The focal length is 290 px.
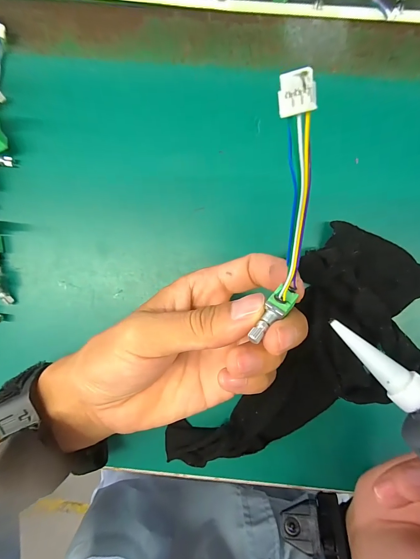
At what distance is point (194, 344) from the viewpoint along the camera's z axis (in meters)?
0.138

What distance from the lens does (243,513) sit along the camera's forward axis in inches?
10.25

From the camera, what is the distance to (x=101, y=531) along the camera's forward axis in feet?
0.664

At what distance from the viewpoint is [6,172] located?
22.7 centimetres

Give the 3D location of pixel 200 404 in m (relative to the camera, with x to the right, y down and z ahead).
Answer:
(-0.006, 0.077, 0.174)

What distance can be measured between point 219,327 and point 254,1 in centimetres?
24.6

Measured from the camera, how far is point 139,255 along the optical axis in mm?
222

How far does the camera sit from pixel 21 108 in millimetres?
223

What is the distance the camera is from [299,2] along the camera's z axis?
0.227 meters

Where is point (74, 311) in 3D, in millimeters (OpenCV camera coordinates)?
(-105, 26, 229)

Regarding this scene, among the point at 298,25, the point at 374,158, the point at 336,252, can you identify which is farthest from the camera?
the point at 374,158

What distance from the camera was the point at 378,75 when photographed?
0.215 m

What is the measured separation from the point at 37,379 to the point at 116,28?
0.246 meters

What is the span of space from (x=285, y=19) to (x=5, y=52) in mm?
199

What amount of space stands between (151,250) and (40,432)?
0.134m

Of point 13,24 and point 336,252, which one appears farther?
point 13,24

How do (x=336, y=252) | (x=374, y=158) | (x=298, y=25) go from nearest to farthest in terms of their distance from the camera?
(x=336, y=252) → (x=298, y=25) → (x=374, y=158)

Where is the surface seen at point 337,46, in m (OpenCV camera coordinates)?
(0.090, -0.163, 0.216)

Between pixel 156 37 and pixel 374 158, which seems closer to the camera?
pixel 156 37

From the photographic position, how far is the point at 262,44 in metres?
0.218

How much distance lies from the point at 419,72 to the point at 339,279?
161 millimetres

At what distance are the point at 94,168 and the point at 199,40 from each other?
4.60 inches

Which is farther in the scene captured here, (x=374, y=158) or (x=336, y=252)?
(x=374, y=158)
